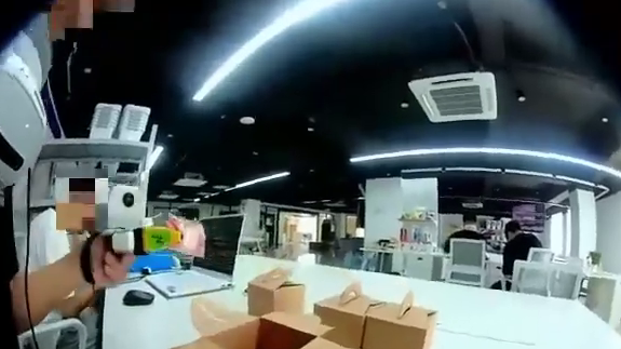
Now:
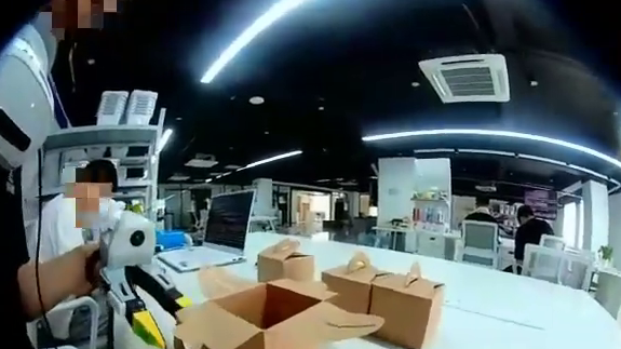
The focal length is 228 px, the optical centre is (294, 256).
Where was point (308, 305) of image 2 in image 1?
[303, 342]
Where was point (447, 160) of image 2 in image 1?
[434, 179]
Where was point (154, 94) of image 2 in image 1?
[147, 110]
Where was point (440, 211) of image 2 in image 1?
[427, 230]
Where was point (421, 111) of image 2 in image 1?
[409, 132]
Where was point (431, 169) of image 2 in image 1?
[418, 188]
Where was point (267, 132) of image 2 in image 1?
[256, 152]
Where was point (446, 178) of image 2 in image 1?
[433, 198]
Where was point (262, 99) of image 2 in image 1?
[253, 120]
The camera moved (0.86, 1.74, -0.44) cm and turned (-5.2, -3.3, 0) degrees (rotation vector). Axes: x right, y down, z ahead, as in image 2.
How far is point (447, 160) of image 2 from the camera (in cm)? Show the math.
In image 1: (434, 179)
Lens distortion: too large to triangulate
Depth ≈ 315.8 cm
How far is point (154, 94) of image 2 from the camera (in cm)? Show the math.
In image 1: (147, 110)
Lens distortion: too large to triangulate
Depth ≈ 160.9 cm
